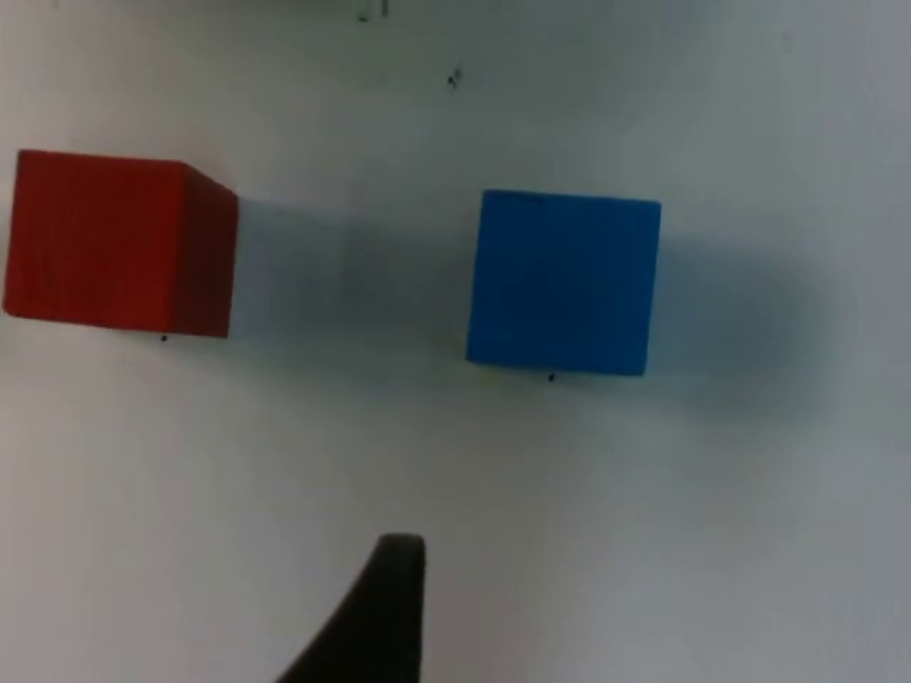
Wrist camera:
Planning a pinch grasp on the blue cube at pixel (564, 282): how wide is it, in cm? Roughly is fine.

About 5 centimeters

